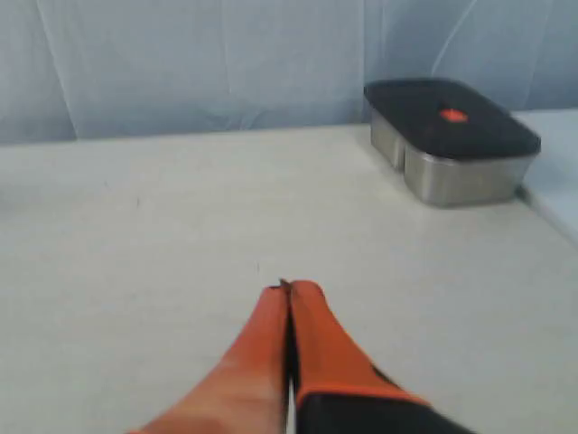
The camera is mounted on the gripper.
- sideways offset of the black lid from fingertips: Right: 7.2 inches.
